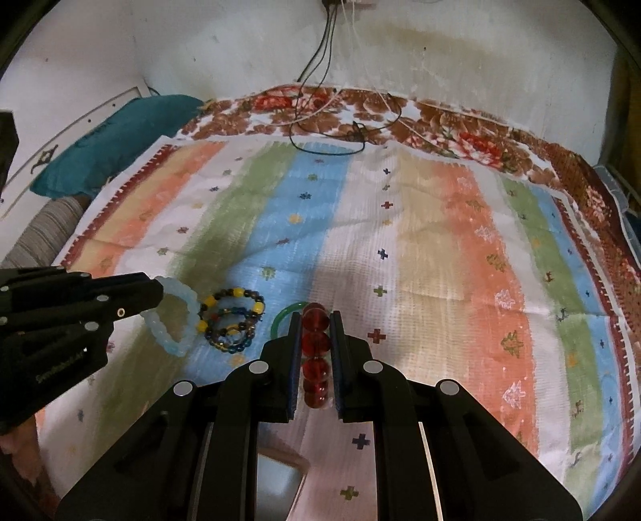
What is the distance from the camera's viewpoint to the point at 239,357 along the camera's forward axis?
0.244 m

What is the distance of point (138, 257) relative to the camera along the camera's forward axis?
330 millimetres

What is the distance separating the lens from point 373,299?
0.931ft

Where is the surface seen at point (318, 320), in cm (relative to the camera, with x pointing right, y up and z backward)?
(-0.1, -2.8, -11.6)

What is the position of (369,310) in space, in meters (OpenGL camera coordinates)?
(0.057, -0.056, -0.275)

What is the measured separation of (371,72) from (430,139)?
32.7 centimetres

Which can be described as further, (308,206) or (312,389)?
(308,206)

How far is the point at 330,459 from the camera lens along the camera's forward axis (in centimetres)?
17.2

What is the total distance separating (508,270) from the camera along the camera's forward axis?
0.306 meters

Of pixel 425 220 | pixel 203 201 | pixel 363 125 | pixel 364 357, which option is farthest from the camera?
pixel 363 125

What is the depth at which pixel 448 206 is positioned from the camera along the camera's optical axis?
403mm

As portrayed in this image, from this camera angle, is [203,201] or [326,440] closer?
[326,440]

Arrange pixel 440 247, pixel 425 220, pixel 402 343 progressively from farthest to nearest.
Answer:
pixel 425 220 > pixel 440 247 > pixel 402 343

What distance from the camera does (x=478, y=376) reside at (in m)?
0.214

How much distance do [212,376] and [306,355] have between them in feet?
0.579

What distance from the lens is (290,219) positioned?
382 millimetres

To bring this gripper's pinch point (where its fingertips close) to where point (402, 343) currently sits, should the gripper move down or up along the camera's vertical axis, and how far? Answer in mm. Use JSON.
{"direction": "down", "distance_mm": 51}

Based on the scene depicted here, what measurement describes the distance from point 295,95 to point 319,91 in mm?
84

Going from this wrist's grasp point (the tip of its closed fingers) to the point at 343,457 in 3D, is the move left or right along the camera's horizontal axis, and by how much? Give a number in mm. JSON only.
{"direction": "right", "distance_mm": 21}

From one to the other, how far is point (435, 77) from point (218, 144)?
2.363ft

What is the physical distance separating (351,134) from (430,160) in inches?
8.57

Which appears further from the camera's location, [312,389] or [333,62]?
[333,62]

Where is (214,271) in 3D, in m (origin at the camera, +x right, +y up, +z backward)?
(-0.146, -0.013, -0.319)

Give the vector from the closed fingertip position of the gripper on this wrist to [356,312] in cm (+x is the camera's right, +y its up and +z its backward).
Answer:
(4.0, -2.1, -14.5)

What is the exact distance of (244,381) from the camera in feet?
0.228

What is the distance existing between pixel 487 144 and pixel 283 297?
71.4 cm

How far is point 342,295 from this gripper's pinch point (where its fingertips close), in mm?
160
